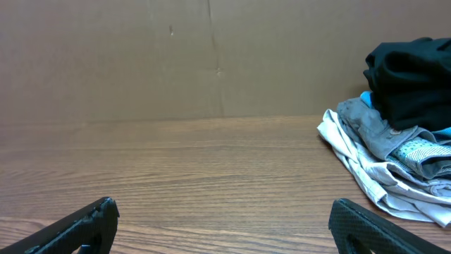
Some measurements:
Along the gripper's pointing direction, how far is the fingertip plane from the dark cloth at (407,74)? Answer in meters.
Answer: 0.221
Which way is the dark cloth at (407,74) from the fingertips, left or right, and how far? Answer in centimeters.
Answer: 23.4 right
